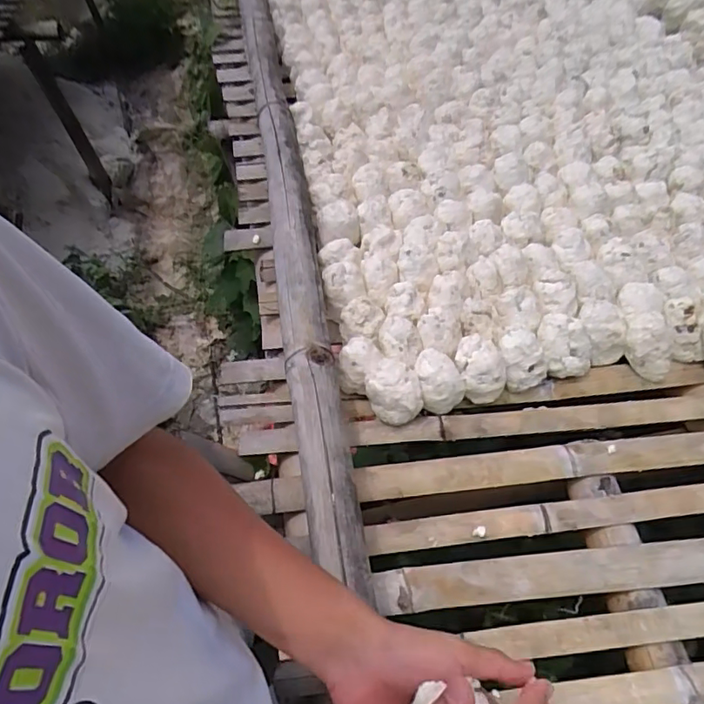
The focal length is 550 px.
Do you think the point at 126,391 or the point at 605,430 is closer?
the point at 126,391

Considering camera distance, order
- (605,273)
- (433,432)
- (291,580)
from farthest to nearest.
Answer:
1. (605,273)
2. (433,432)
3. (291,580)

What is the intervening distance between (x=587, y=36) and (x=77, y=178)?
1677mm

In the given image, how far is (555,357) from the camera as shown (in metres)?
0.737

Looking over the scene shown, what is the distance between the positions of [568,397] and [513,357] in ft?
0.362

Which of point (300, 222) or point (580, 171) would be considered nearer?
point (300, 222)

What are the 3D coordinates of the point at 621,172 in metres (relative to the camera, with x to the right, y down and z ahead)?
(0.458, -0.304, 0.943)

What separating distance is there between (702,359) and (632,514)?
27.3 centimetres

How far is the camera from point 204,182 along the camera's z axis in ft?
6.826

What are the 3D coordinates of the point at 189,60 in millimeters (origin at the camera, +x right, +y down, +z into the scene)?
(-686, -1226, 2313)

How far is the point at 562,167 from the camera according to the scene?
0.928 metres

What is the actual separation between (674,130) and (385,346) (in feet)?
2.326

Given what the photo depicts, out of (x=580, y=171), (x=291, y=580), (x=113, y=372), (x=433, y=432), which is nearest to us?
(x=113, y=372)

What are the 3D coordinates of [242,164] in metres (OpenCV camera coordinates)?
(-0.205, -0.351, 1.024)

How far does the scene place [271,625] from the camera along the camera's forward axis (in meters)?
0.384

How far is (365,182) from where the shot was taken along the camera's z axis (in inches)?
35.17

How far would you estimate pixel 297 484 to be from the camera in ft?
2.121

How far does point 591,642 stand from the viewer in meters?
0.552

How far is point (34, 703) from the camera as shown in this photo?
193 millimetres

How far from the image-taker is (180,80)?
2.373 m

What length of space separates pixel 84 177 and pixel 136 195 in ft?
0.598

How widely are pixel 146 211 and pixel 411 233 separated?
1474 millimetres

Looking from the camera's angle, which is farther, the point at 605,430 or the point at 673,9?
the point at 673,9
